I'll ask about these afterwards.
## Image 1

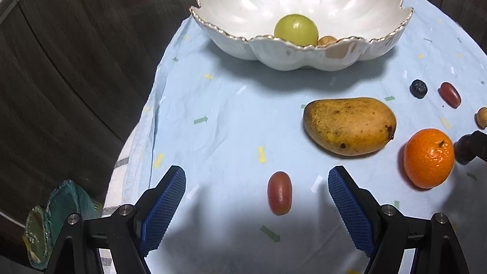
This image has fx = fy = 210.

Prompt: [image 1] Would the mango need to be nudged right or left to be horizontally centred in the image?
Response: Left

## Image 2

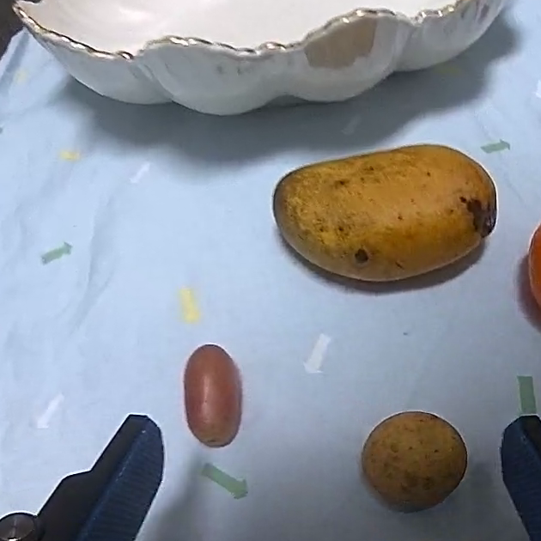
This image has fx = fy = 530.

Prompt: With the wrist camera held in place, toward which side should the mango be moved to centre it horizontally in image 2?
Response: Left

